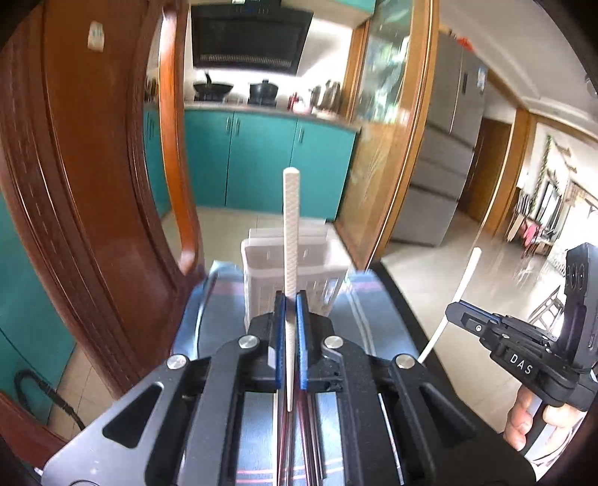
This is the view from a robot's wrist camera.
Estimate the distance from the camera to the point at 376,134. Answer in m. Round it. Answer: 1.2 m.
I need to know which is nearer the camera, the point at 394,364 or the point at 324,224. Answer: Should be the point at 394,364.
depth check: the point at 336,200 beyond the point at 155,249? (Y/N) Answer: Y
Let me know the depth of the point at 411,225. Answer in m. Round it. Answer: Roughly 1.7 m.
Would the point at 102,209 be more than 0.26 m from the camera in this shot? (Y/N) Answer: N
